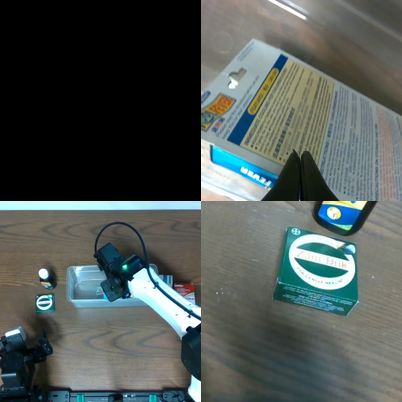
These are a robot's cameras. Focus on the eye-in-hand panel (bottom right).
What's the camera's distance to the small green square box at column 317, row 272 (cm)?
About 22.8 centimeters
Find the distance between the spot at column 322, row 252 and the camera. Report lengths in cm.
About 23.9 centimeters
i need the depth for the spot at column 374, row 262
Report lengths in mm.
About 286 millimeters
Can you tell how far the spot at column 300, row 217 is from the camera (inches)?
About 11.5 inches
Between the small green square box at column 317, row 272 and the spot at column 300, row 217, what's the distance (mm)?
About 91 millimeters
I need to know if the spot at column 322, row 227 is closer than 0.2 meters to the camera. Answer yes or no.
No
